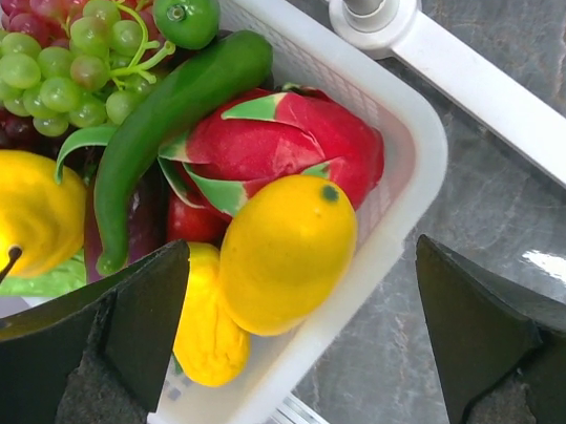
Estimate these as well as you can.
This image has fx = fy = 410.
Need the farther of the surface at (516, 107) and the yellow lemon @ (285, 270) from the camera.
the surface at (516, 107)
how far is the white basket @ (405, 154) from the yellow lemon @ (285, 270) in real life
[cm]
9.0 centimetres
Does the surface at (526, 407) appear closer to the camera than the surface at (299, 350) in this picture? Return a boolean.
true
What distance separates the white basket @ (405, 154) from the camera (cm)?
20.3 centimetres
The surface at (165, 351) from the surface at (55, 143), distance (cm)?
19.8 centimetres
